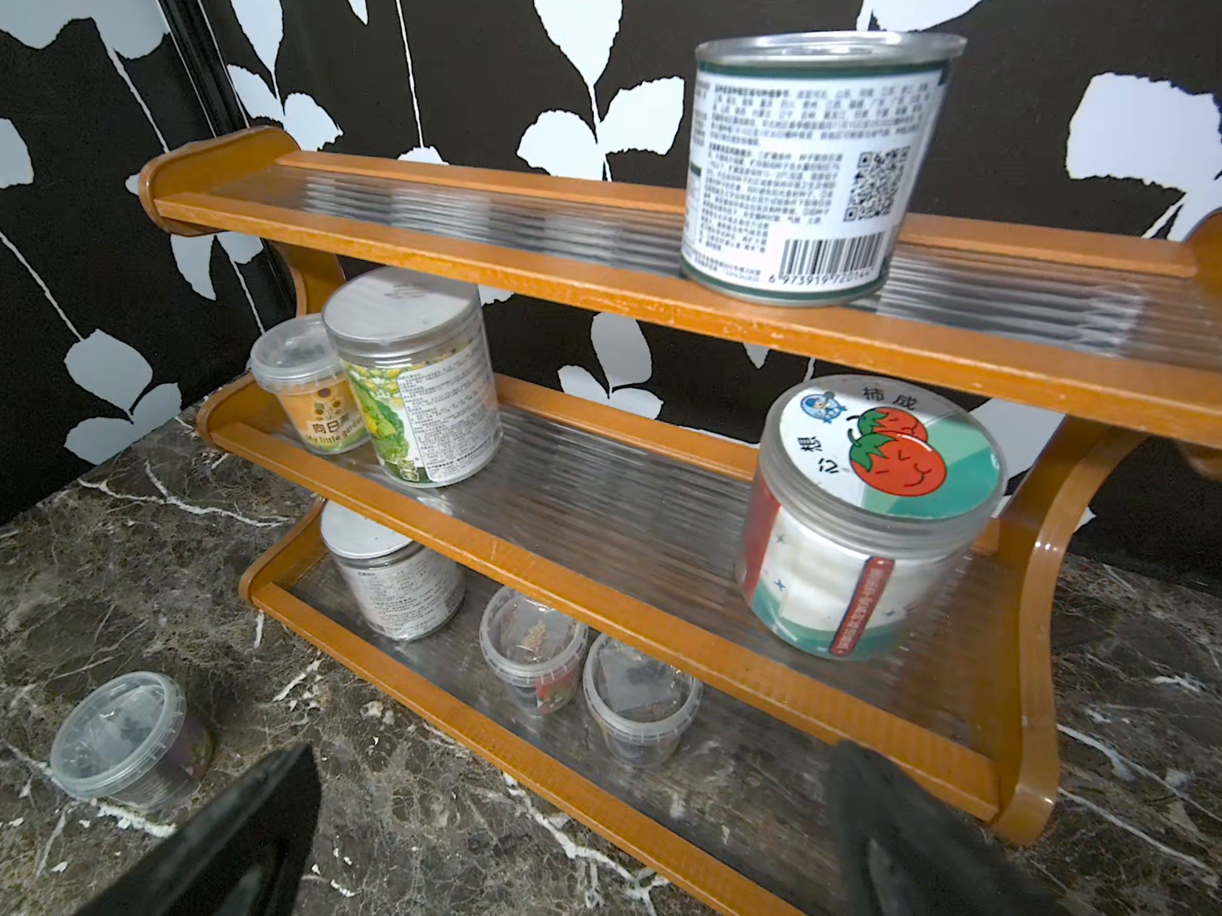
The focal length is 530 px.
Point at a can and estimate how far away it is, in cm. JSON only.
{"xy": [817, 108], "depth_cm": 14.2}
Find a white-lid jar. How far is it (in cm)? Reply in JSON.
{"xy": [406, 582], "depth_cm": 37.2}
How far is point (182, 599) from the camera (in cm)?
47.5
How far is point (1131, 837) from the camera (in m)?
0.31
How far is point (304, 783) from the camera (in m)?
0.09
